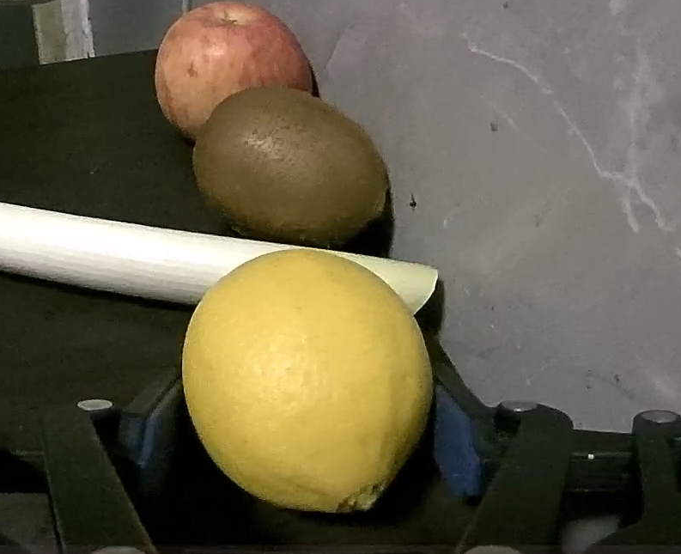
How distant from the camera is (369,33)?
0.686 ft

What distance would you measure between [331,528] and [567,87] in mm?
114

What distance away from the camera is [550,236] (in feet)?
0.471

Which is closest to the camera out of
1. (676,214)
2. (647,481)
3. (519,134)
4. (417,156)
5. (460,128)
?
(647,481)

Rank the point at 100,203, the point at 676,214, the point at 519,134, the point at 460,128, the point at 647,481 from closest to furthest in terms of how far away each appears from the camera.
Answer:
the point at 647,481, the point at 676,214, the point at 519,134, the point at 460,128, the point at 100,203

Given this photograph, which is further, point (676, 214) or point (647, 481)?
point (676, 214)

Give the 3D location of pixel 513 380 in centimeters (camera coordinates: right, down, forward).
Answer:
(4.7, 2.8, 16.8)

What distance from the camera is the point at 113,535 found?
63mm

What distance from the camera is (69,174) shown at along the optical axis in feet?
0.794

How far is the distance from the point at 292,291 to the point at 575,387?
0.073 meters

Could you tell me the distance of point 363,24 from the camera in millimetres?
212

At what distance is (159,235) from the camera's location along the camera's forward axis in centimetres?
18.3

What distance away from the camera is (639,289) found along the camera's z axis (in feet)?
0.390

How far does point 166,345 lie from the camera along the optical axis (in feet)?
0.600

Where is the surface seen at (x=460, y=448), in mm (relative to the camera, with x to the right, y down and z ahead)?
(21, 30, 109)

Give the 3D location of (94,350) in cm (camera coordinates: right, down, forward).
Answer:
(-7.2, 2.2, 17.8)

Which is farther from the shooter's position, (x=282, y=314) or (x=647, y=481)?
(x=282, y=314)

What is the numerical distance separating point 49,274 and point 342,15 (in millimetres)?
139

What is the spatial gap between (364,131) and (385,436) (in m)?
0.120

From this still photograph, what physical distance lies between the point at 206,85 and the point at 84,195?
0.063m

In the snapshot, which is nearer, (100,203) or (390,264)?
(390,264)

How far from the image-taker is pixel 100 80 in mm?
301

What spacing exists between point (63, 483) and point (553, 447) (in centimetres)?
6.7
